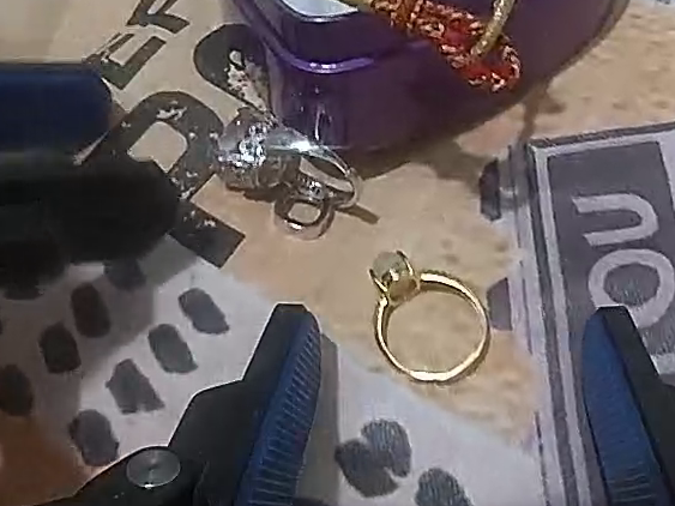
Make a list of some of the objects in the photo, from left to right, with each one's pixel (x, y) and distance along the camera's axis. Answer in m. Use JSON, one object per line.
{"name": "silver ring", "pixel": [308, 182], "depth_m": 0.143}
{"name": "gold ring", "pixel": [396, 278], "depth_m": 0.132}

